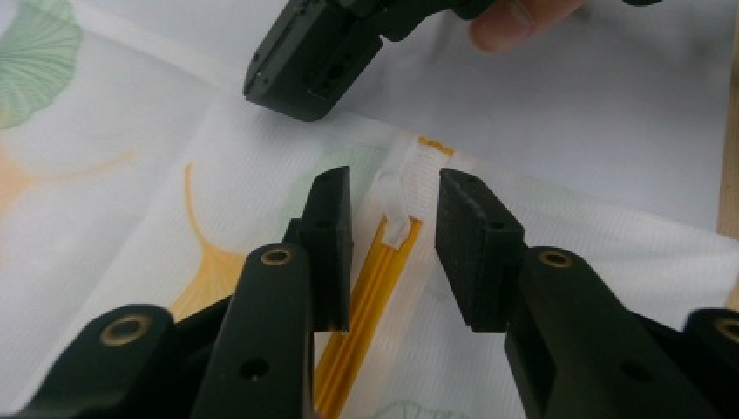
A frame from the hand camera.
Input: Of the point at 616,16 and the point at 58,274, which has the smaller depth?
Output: point at 58,274
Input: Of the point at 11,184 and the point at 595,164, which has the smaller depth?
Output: point at 11,184
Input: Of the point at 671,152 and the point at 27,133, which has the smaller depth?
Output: point at 27,133
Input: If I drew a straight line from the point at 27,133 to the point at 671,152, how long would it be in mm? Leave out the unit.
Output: 232
